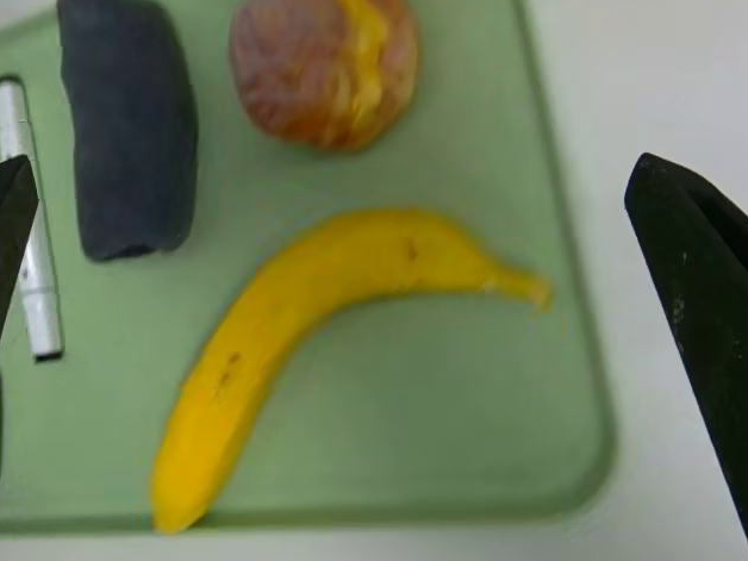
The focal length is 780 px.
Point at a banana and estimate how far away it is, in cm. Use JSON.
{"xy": [396, 251], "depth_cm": 29.6}
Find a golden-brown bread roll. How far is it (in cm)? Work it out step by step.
Location: (322, 31)
Edges: (230, 56), (417, 56)
Size in the image = 417 − 230 = 187 px
Actual size ≈ 7.4 cm
Depth = focal length × actual size ÷ size in the image = 780 × 7.4 ÷ 187 = 30.9 cm
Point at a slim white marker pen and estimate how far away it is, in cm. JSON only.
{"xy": [14, 135], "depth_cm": 40.7}
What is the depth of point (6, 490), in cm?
41.8
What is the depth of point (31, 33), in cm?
42.1
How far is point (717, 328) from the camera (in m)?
0.092
